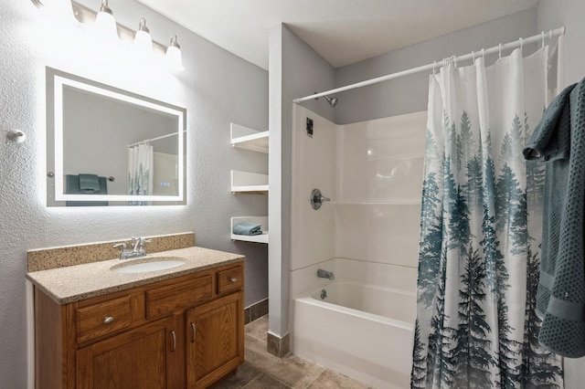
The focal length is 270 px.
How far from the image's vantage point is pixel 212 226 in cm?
221

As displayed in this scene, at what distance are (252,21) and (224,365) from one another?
2.31 m

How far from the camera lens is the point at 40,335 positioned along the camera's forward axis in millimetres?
1293

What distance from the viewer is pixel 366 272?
2504mm

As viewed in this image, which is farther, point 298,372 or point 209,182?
point 209,182

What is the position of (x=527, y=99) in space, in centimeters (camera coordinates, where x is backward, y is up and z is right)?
(-132, 46, 114)

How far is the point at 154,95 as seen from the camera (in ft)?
6.11

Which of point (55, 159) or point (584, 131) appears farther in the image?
point (55, 159)

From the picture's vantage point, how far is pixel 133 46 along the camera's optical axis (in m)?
1.66

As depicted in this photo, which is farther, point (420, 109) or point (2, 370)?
point (420, 109)

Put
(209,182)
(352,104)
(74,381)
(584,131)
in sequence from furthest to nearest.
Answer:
(352,104)
(209,182)
(74,381)
(584,131)

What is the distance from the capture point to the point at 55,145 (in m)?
1.45

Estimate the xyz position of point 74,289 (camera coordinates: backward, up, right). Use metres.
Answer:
(-1.11, -0.39, -0.88)

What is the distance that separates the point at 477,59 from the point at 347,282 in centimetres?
195

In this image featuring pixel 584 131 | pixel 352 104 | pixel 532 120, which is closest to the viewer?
pixel 584 131

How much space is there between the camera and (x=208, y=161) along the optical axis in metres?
2.19

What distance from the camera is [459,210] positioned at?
4.68 ft

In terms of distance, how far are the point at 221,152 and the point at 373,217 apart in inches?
57.3

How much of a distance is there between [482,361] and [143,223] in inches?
81.6

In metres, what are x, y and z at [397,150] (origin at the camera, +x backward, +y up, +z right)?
(-2.36, 0.38, 0.90)

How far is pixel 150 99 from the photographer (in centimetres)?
184

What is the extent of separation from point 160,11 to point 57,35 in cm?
69

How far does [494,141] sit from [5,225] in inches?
95.1
